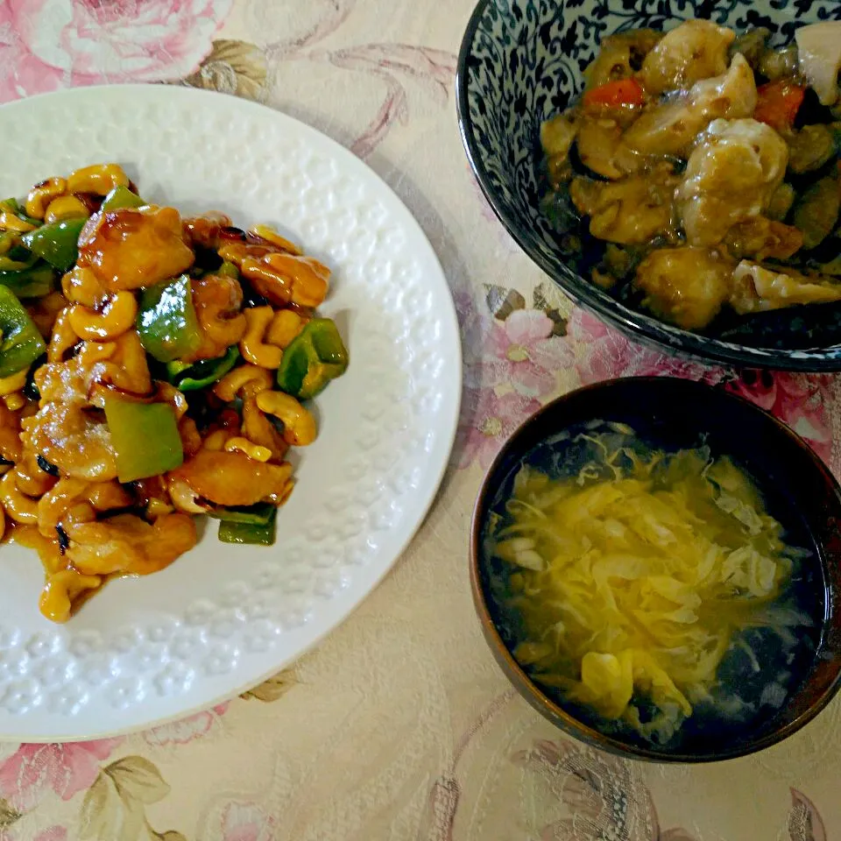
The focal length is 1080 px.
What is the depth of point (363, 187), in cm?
40.5
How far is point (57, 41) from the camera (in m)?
0.464
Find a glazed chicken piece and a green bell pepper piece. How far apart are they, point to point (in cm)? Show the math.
Glazed chicken piece: at (694, 112), depth ≈ 34.0 cm
Green bell pepper piece: at (169, 320), depth ≈ 37.4 cm
Difference across the image ≈ 18.4 cm
Depth difference = 37.4 - 34.0 = 3.4 cm
Distance = √(difference across the image² + depth difference²) = √(18.4² + 3.4²) = 18.7 cm
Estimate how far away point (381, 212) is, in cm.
40.2
